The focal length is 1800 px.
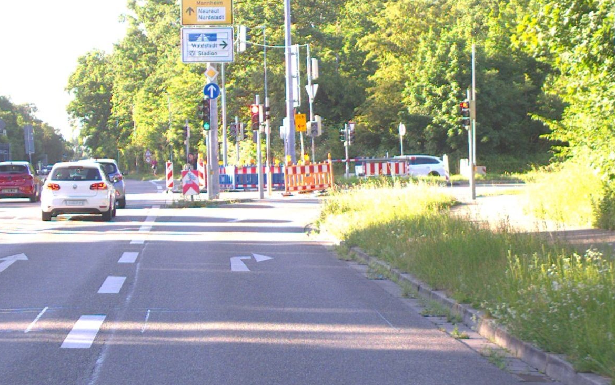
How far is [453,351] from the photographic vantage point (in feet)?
49.0

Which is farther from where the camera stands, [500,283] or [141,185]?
[141,185]

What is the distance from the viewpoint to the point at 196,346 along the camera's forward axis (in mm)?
15223

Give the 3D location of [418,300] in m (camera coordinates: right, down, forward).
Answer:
(1.25, 1.21, 20.36)

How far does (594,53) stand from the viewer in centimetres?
3130

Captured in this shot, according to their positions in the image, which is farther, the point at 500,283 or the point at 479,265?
the point at 479,265

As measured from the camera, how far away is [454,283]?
65.5 ft

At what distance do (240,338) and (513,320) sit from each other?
2403mm

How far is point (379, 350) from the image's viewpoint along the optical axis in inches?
589

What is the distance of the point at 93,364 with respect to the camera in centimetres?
1389

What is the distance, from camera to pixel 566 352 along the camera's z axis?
13.3 meters

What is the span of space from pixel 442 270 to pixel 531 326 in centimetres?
617

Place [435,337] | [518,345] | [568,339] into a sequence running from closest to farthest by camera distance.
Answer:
[568,339] < [518,345] < [435,337]

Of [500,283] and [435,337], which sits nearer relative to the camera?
[435,337]

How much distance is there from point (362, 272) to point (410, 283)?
2.13 m

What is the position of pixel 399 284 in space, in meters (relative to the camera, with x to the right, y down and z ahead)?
(1.17, 1.15, 22.89)

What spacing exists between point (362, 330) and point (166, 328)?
1832 mm

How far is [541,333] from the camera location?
14.5 metres

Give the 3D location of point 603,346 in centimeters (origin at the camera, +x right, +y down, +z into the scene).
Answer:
(205, 106, 1254)

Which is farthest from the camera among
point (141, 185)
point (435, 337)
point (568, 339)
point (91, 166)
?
point (141, 185)

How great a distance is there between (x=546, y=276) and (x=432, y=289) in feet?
17.0

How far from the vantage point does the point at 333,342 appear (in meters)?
15.8

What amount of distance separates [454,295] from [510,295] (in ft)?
9.65
